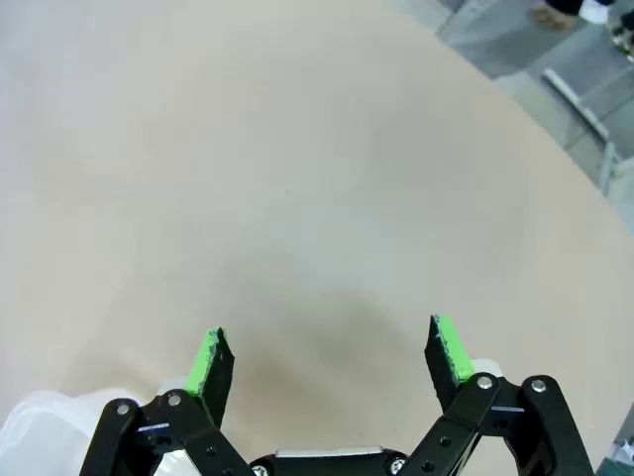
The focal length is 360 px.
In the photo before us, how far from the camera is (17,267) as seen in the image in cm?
21.5

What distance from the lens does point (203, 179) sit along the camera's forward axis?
243 mm

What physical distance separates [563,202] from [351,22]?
0.842 ft

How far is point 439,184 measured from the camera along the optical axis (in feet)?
0.876

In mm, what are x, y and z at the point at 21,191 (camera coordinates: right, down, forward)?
(-243, -44, 221)

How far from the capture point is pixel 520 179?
279mm

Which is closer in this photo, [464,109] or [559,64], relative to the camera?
[464,109]

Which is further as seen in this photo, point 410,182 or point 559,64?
point 559,64

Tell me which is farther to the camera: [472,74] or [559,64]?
[559,64]

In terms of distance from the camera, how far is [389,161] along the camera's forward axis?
26.3 cm

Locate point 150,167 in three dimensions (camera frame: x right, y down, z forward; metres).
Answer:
(-0.122, -0.057, 0.238)

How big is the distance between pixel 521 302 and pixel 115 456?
0.298 meters

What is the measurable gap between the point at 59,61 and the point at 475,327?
42.7cm

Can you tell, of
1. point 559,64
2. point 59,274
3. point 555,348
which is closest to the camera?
point 59,274

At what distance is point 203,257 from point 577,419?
15.05 inches

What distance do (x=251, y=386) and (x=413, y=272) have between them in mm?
142

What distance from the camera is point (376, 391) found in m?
0.244

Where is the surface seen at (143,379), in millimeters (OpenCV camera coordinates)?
(-124, 95, 222)

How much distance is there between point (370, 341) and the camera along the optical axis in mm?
247

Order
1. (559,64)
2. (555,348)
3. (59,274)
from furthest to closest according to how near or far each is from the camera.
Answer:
1. (559,64)
2. (555,348)
3. (59,274)

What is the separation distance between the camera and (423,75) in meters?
0.277

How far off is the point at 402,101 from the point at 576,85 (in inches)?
65.37

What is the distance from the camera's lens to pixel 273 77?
0.258m
